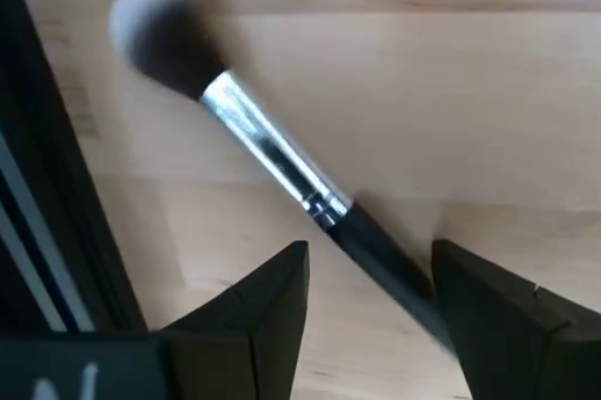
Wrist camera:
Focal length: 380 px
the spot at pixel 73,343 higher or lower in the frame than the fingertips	Lower
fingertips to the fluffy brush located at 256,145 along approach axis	0.006 metres
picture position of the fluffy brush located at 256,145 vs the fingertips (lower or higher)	Higher
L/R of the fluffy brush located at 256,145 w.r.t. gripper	Left
